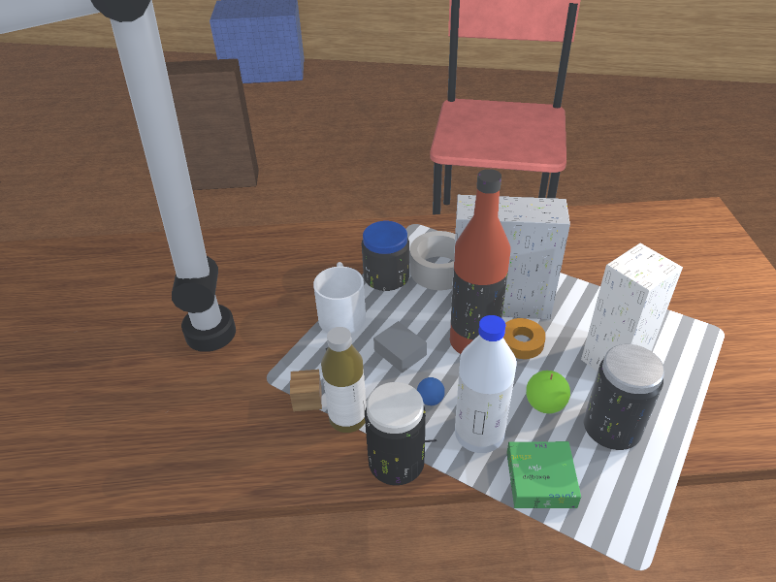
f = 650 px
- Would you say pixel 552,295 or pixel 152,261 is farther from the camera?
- Pixel 152,261.
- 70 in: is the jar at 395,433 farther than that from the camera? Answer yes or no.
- No.
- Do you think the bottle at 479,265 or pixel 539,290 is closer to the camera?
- The bottle at 479,265.
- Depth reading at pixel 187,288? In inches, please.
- 36.5 in.
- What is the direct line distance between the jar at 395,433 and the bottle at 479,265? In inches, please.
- 10.0 in.
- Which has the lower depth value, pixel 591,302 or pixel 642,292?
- Pixel 642,292.
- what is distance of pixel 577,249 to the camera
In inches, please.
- 46.2 in.
